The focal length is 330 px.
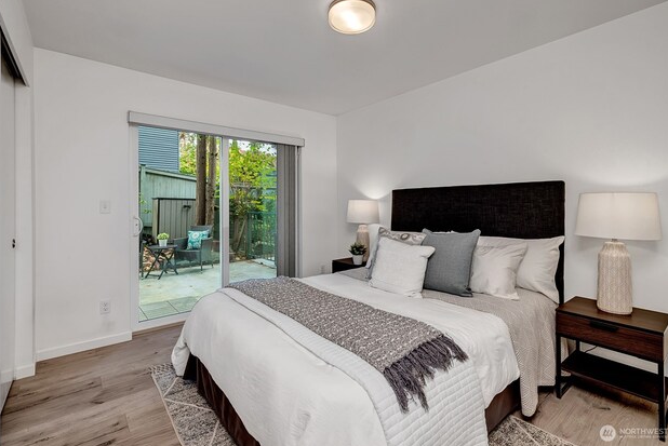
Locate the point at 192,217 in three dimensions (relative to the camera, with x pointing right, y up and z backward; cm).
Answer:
(-154, 6, -363)

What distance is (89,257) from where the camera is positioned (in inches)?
112

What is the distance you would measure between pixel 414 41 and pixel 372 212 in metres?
1.78

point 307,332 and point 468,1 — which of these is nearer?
point 307,332

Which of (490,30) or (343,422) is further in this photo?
(490,30)

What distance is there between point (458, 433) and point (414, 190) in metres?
2.44

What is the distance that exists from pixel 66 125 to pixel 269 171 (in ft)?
6.49

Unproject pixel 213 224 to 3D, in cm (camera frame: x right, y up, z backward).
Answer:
(-136, -1, -375)

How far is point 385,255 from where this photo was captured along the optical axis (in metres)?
2.50

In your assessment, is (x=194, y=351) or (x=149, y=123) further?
(x=149, y=123)

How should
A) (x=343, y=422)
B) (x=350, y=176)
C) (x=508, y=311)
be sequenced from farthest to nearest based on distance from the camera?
(x=350, y=176), (x=508, y=311), (x=343, y=422)

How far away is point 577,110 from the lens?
2.39 meters

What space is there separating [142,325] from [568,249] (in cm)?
375

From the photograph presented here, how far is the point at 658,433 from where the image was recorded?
5.79ft

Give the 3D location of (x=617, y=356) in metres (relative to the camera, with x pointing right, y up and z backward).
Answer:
(1.94, -0.92, -2.28)

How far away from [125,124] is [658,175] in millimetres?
4046

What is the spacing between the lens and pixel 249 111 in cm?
374

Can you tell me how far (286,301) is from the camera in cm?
202

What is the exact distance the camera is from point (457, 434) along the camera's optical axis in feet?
4.35

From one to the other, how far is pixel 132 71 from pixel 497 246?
3441 mm

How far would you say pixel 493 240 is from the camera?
101 inches

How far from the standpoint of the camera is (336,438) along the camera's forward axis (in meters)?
1.09

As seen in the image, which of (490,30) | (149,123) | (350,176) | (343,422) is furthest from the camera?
(350,176)
